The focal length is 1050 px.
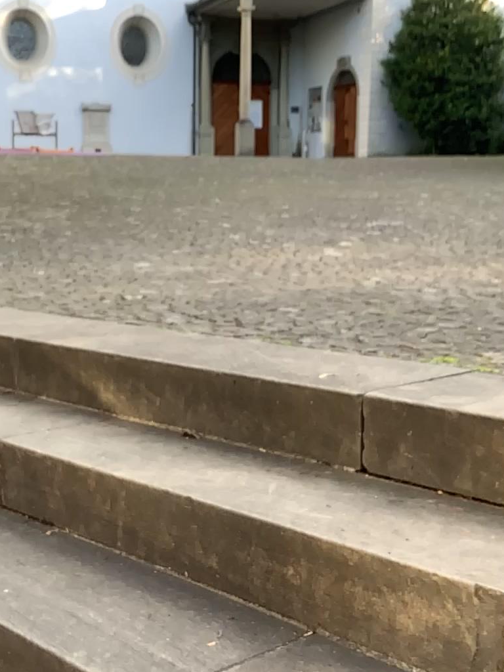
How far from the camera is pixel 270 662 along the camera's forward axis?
4.86ft

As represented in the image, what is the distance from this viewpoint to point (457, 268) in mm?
4656

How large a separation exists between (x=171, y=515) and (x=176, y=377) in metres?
0.53

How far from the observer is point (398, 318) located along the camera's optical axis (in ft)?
12.5

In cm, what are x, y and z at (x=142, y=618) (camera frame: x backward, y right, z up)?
(-164, -17, -44)

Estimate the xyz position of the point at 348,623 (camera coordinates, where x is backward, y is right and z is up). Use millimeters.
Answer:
(-1544, 140, -417)

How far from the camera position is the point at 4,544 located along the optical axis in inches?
77.9

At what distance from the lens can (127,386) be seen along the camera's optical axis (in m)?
2.42

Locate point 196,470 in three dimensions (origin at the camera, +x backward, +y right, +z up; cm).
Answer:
(-193, -10, -25)

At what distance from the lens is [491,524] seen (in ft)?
5.46

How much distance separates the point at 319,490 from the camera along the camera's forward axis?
1.82 meters

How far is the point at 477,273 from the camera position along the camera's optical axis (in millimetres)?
4556

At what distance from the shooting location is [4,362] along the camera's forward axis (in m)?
2.83
